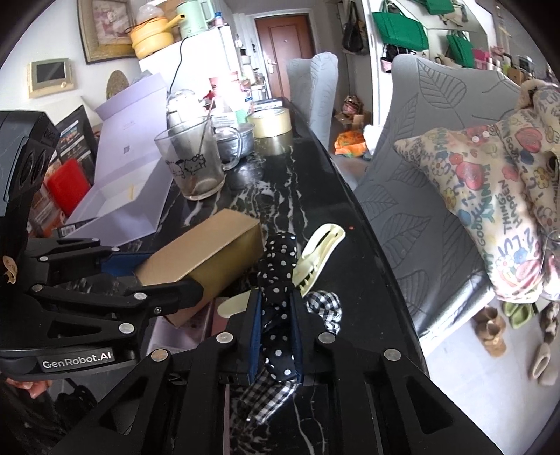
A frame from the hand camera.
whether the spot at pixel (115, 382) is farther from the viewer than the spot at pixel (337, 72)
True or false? false
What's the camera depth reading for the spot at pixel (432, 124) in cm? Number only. 26
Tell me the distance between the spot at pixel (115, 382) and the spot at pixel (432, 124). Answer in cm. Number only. 55
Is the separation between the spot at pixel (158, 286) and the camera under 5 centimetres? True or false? false
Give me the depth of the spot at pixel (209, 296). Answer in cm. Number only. 15
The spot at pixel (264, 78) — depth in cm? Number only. 281
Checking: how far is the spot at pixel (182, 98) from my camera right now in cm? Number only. 38
